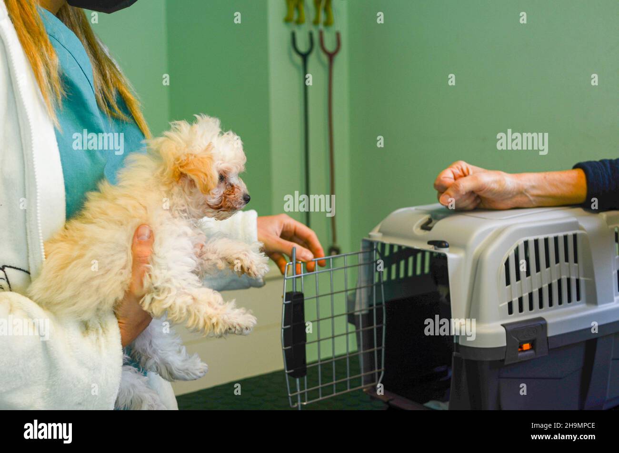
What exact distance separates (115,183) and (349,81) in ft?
4.97

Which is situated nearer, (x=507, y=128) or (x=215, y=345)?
(x=507, y=128)

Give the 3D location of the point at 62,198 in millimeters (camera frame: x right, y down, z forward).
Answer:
(-302, -34, 682)

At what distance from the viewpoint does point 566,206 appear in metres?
1.07

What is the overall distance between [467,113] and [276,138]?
0.64 metres

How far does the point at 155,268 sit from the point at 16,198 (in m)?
0.18

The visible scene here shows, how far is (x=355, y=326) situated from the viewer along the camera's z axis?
1.19 meters

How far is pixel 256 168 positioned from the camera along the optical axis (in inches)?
77.2

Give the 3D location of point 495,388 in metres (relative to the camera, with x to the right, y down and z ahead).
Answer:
(0.30, 0.26, 0.91)

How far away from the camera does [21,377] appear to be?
0.63 metres

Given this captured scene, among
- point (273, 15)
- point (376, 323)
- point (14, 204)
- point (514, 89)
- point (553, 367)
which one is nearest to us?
point (14, 204)

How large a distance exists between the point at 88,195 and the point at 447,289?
1.94ft

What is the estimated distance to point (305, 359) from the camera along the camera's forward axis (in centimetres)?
100

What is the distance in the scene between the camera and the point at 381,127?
204cm

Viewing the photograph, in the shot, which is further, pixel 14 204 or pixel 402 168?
pixel 402 168

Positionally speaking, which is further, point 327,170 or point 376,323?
point 327,170

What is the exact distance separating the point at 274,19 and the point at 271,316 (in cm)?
103

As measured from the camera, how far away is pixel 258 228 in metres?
0.94

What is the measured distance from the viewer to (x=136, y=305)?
0.69m

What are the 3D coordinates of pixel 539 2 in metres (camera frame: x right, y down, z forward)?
(0.62, -0.60, 1.50)

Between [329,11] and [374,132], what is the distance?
1.53 feet

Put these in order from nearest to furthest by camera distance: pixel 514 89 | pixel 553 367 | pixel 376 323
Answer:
1. pixel 553 367
2. pixel 376 323
3. pixel 514 89

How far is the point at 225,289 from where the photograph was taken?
91 cm
